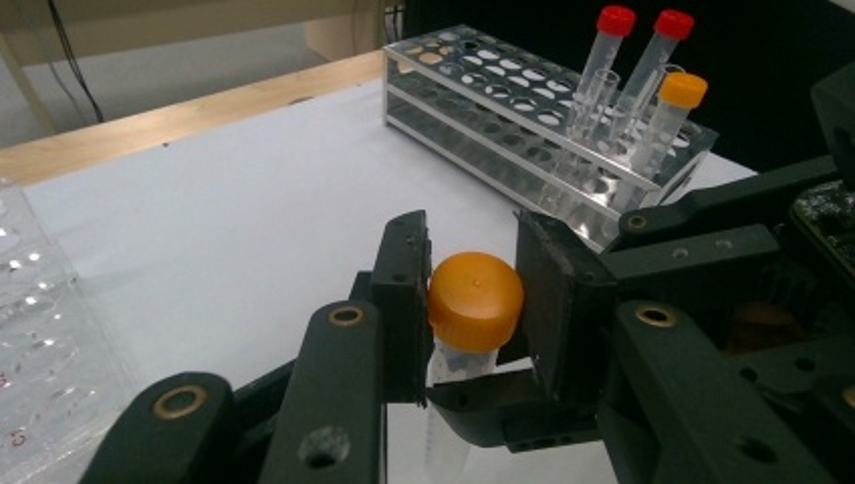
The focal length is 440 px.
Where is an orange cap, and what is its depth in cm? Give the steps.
Location: (476, 285)
Edge pixels: (462, 350), (486, 254)
Size in pixels = sqrt((486 - 462)^2 + (350 - 254)^2) = 99 px
Physical size ≈ 1.9 cm
Distance = focal length * physical size / size in pixels = 440 * 1.9 / 99 = 8.4 cm
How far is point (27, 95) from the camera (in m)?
1.21
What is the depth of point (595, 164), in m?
0.30
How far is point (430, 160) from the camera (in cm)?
37.7
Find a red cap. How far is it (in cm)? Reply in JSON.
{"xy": [674, 23], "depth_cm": 27.7}
